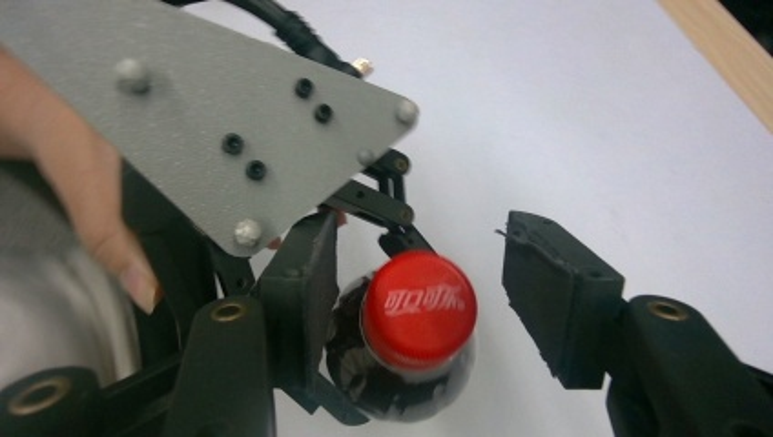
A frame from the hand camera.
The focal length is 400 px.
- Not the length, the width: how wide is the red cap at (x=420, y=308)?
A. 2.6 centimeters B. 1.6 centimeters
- A.
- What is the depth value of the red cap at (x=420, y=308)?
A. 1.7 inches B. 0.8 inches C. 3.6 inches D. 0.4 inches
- C.
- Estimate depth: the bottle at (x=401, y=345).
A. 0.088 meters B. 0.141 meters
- A.
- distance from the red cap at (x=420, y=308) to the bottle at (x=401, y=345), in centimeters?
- 0.9 centimeters.
